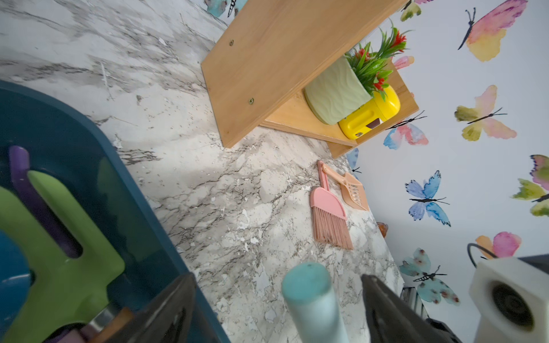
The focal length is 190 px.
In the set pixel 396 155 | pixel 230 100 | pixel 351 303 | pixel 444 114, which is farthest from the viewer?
pixel 396 155

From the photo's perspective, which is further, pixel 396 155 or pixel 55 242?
pixel 396 155

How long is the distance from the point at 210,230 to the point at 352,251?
1.064 ft

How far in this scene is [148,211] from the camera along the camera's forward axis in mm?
127

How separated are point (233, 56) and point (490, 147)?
62.3cm

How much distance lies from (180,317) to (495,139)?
697 mm

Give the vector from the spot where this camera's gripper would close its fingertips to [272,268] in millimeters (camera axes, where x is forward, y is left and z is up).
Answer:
(162, 6, -67)

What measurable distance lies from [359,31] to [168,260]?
0.24 m

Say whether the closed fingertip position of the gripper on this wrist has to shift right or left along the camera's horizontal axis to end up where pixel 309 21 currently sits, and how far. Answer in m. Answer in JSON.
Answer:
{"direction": "right", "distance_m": 0.034}

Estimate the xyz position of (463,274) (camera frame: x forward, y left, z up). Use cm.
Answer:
(51.9, -50.4, -25.2)

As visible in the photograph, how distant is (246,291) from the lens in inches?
8.67

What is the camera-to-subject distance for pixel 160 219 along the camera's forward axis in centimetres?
18.9

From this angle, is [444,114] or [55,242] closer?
[55,242]

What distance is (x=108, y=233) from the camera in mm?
153

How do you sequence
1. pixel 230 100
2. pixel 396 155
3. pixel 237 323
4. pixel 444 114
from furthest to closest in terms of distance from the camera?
1. pixel 396 155
2. pixel 444 114
3. pixel 230 100
4. pixel 237 323

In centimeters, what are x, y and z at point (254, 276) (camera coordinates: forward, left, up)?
(23.5, 2.7, -11.6)

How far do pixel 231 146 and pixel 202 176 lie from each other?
66mm

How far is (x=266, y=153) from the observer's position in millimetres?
349

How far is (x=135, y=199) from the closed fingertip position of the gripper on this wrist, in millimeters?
103

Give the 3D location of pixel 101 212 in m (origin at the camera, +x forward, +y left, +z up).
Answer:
(0.151, 0.138, -0.028)

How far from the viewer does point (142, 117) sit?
21.7 cm

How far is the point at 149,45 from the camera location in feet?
0.86

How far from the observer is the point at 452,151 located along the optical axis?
51.4 cm

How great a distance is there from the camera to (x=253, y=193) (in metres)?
0.29

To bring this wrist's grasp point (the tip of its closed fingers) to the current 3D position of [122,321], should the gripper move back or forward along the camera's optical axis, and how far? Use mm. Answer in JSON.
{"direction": "forward", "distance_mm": 29}

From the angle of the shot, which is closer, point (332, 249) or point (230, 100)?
point (230, 100)

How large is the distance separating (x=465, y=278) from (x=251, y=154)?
653mm
